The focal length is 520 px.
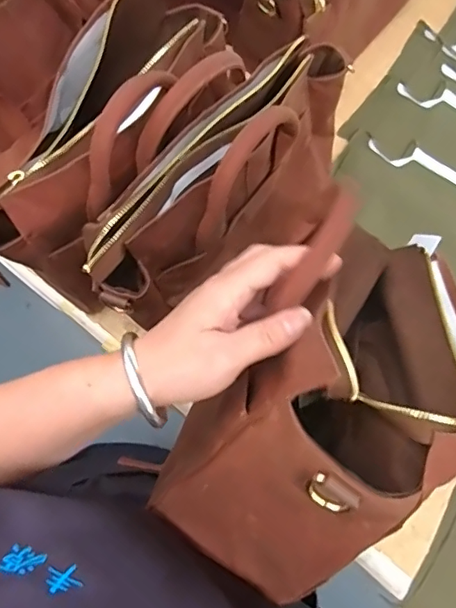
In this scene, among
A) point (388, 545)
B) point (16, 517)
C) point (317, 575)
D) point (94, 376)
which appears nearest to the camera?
point (16, 517)

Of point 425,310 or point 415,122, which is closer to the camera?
point 425,310

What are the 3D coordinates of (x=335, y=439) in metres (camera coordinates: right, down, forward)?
(0.076, 0.094, 0.371)

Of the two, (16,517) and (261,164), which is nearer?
(16,517)

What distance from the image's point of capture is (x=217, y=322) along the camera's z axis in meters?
0.294

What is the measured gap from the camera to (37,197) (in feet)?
1.299

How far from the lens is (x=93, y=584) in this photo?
9.53 inches

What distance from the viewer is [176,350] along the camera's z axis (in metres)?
0.286

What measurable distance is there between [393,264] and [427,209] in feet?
0.696

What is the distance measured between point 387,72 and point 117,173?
1.366 feet

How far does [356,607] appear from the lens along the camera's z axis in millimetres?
549

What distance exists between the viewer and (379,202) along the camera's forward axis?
0.607 m

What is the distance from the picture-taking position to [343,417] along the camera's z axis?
1.216 feet

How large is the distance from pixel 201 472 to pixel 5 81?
365 mm

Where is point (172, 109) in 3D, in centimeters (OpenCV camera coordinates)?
(-3.9, -13.8, 36.6)

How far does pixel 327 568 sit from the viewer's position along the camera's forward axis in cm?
34.6

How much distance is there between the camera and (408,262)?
1.450 feet

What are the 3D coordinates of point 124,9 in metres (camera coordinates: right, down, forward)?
(-0.086, -0.245, 0.428)

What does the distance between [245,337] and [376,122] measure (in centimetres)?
44.8

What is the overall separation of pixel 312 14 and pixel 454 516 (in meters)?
0.519

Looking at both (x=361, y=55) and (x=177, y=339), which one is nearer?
(x=177, y=339)

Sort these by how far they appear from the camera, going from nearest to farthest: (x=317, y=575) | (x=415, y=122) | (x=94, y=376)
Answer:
1. (x=94, y=376)
2. (x=317, y=575)
3. (x=415, y=122)

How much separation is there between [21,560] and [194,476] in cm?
12.1
